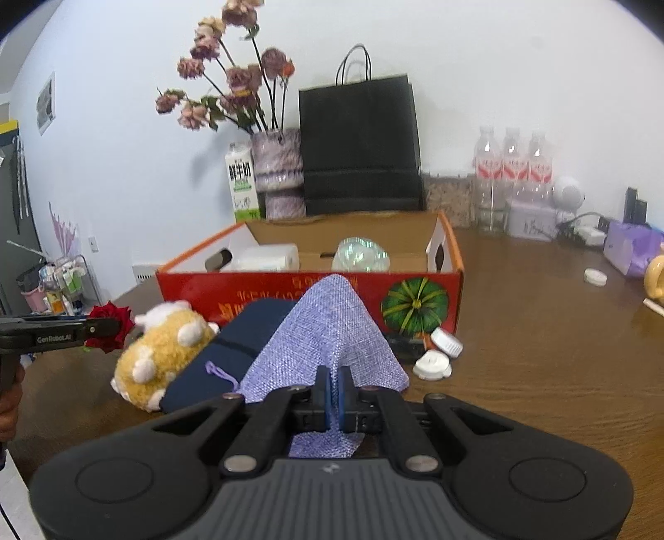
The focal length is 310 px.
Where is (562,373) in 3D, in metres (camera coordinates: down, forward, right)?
(0.064, 0.208, 0.199)

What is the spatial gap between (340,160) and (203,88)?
1.836 ft

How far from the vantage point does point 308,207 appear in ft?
2.27

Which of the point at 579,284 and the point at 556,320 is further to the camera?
the point at 579,284

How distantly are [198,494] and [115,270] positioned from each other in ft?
5.54

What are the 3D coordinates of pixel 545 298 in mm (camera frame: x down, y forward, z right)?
(-2, 320, 264)

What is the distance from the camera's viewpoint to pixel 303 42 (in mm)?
591

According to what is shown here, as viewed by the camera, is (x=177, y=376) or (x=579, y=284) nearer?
(x=177, y=376)

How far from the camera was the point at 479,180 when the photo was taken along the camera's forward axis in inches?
21.63

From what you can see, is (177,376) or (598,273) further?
(598,273)

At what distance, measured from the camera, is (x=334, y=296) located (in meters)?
0.17

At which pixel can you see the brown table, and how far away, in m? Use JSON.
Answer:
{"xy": [540, 353], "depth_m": 0.237}

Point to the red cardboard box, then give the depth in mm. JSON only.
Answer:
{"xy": [291, 291], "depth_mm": 282}

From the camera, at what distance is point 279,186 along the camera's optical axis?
26.93 inches

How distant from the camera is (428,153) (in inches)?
25.43

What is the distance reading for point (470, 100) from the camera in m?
0.55

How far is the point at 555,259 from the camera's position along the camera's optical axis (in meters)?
0.42

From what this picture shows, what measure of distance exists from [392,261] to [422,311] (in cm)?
21.2

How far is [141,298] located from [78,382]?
0.22 meters
